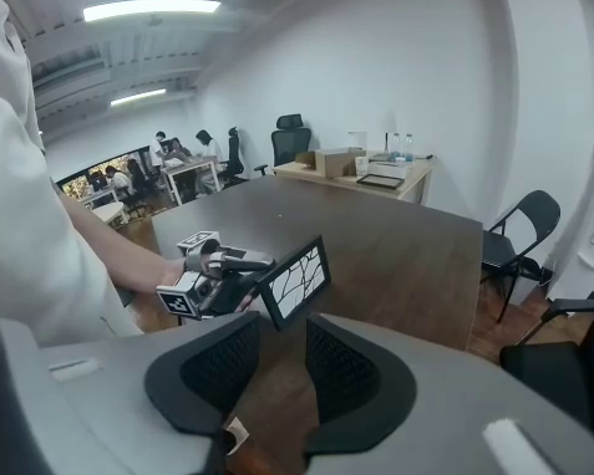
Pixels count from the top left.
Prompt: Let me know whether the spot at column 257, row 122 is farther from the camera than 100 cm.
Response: Yes

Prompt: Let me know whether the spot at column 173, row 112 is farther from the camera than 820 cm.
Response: No

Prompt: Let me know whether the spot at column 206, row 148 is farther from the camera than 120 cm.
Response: Yes

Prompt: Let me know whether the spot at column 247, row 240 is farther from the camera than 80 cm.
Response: No

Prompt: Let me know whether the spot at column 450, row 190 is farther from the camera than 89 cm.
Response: Yes

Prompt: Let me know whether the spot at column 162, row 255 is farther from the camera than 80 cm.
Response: No

